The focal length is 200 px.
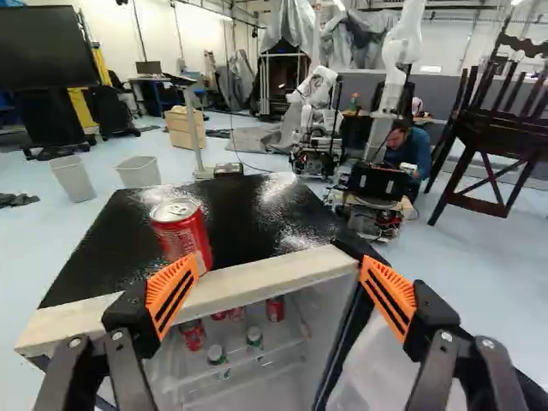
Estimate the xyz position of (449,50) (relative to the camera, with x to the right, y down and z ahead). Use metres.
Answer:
(4.353, -4.254, 5.100)

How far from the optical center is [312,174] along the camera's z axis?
2446 mm

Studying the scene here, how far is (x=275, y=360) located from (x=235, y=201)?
548 mm

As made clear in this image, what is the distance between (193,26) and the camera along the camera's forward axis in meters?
6.52

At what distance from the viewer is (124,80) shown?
220.94 inches

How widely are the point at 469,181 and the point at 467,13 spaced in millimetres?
5514

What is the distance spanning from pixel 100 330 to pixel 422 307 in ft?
1.07

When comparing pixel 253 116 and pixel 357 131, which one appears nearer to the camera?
pixel 357 131

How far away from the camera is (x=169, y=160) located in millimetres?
3019

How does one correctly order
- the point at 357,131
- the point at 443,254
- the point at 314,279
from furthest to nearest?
the point at 357,131
the point at 443,254
the point at 314,279

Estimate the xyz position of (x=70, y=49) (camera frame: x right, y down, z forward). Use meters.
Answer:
(-2.611, -2.047, 2.393)

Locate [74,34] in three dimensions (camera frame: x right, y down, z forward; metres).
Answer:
(-2.504, -2.181, 2.330)

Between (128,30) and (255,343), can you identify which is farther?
(128,30)

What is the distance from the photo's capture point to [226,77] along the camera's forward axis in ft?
22.97

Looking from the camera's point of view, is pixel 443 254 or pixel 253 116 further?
pixel 253 116

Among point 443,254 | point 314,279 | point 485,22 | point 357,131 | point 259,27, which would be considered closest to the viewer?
point 314,279

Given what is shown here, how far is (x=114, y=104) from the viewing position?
12.329 feet

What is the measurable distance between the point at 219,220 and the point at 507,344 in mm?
1451

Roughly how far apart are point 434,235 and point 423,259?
36.2 cm

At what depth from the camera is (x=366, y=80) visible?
10.695 feet

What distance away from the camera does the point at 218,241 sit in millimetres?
358

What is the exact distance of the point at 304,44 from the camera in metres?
4.37

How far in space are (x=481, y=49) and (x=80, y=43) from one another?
823.6 centimetres
